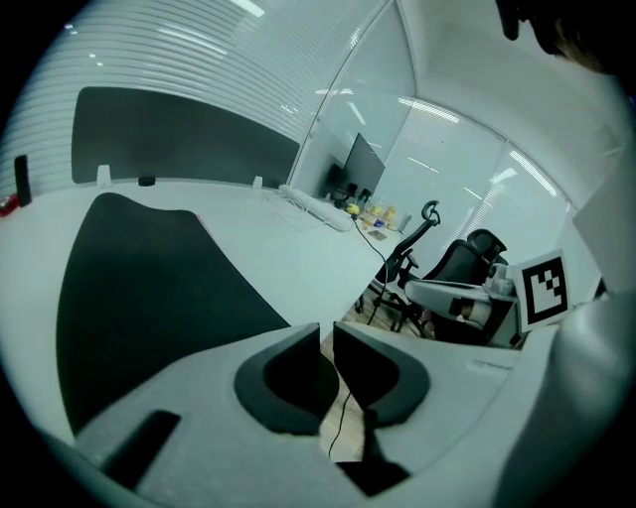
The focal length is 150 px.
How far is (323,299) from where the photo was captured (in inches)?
8.95

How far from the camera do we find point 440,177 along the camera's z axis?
1241 millimetres

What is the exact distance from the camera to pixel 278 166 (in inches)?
23.40

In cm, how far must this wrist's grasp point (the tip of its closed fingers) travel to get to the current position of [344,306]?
13.1

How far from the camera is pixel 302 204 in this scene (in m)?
0.589

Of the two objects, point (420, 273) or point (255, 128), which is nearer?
point (255, 128)

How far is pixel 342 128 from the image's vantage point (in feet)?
2.513

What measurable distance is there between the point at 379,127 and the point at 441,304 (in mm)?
1465

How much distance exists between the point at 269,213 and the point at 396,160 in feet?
5.539

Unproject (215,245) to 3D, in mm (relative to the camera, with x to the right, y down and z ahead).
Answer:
(-171, -7, 207)

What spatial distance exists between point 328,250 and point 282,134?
518mm

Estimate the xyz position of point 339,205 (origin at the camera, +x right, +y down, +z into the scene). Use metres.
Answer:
(0.085, -0.236, 0.781)

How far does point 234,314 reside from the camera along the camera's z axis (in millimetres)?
138

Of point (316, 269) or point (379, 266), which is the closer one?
point (316, 269)

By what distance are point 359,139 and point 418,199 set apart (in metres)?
1.092

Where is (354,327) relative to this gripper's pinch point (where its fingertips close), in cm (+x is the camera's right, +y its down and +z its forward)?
(1.3, 0.0, -1.6)

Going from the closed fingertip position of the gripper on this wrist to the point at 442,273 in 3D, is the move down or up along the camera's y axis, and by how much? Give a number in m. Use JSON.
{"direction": "down", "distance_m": 0.098}

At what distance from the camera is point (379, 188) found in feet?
5.300

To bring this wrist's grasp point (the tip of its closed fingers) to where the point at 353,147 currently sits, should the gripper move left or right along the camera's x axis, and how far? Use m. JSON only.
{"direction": "right", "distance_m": 0.156}

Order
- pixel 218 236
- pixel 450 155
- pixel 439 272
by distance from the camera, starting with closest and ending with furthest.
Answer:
pixel 218 236, pixel 439 272, pixel 450 155

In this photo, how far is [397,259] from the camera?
46.66 inches

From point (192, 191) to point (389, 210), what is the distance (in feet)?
3.755

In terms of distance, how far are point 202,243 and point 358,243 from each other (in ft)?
1.464

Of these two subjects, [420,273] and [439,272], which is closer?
[439,272]

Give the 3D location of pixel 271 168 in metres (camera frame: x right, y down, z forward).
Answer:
(-0.219, -0.349, 0.573)

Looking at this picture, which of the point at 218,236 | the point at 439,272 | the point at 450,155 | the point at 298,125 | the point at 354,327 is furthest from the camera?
the point at 450,155

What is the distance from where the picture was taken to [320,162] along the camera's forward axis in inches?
32.35
